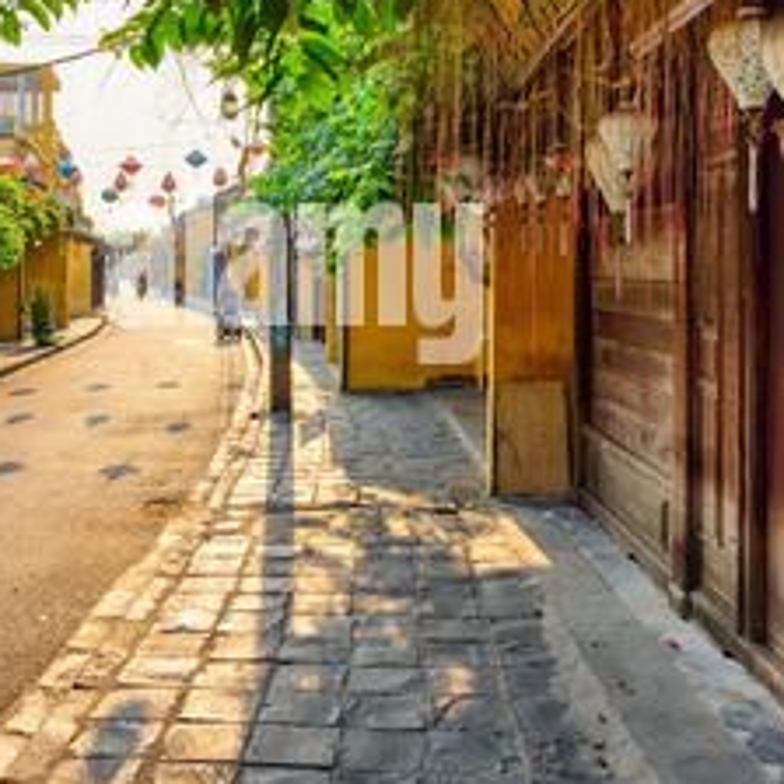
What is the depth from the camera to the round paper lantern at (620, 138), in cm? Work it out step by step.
Edge pixels: (624, 103), (624, 174)
Real size parallel to the image plane ≈ 33.1 cm
Apparent size = 174 - 103 = 71 px
Focal length ≈ 1010 px
Depth = focal length · real size / apparent size = 1010 · 33.1 / 71 = 470.9 cm
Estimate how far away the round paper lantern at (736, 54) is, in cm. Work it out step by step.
Edge pixels: (741, 8), (756, 112)
Real size parallel to the image plane ≈ 34.3 cm
Apparent size = √((756 - 741)² + (112 - 8)²) = 105 px
Depth = focal length · real size / apparent size = 1010 · 34.3 / 105 = 329.9 cm
